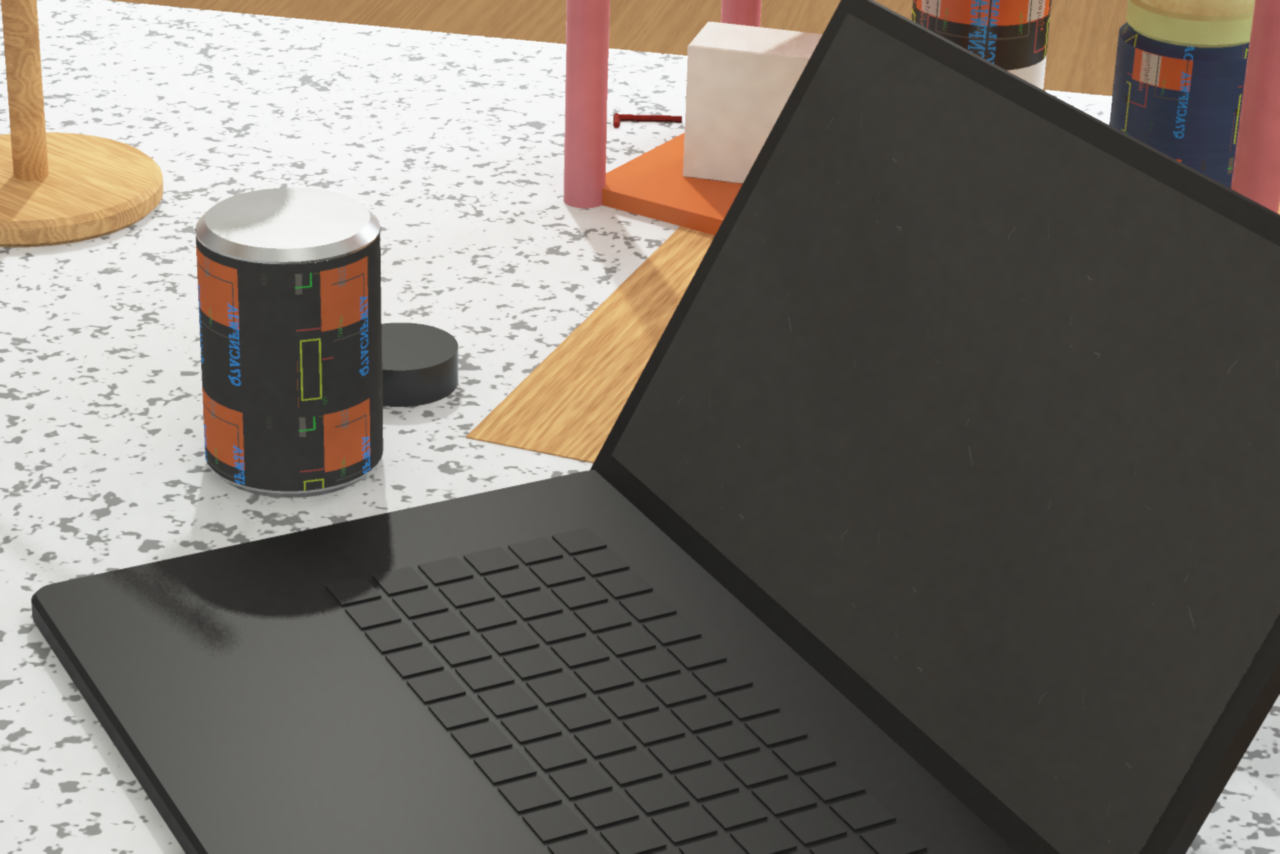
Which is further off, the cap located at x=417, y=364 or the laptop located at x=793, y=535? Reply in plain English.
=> Of the cap located at x=417, y=364 and the laptop located at x=793, y=535, the one farther from the camera is the cap.
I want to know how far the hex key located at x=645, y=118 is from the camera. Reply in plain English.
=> The camera's distance to the hex key located at x=645, y=118 comes out to 157 cm.
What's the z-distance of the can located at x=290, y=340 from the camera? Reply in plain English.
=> The can located at x=290, y=340 lies at roughly 112 cm from the camera.
